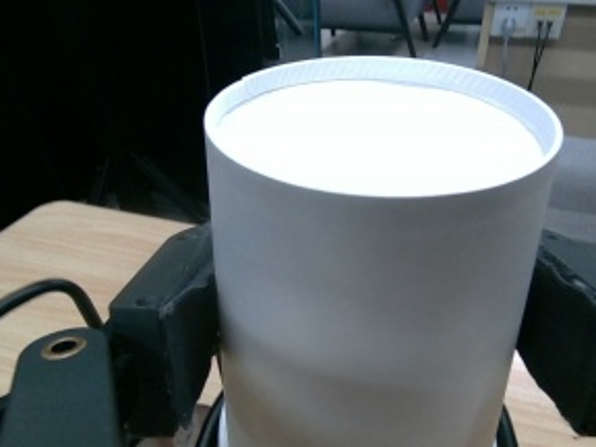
depth check: the spot at x=294, y=15 vs the spot at x=541, y=406, which is farther
the spot at x=294, y=15
What's the range from the camera to the spot at x=292, y=437?
2.9 inches
How far is the spot at x=292, y=437 from the spot at x=559, y=334?
1.9 inches
How much is the distance from the spot at x=570, y=17 to the spot at x=371, y=379?
53.2 inches
What is the depth value of the spot at x=127, y=307?
2.7 inches
In this picture, how far from the camera is the spot at x=371, y=379?
2.5 inches
For the spot at x=559, y=334 and the spot at x=570, y=17, whose distance to the camera is larger?
the spot at x=570, y=17
